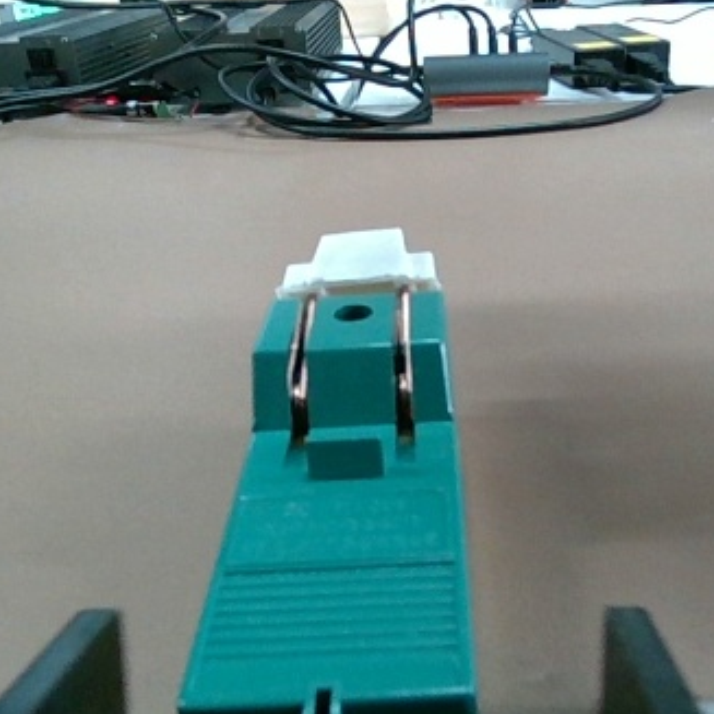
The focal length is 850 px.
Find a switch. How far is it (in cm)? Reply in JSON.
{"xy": [346, 560], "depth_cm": 14.4}
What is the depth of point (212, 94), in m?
0.62
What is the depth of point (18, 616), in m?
0.18
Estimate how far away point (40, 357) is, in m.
0.28
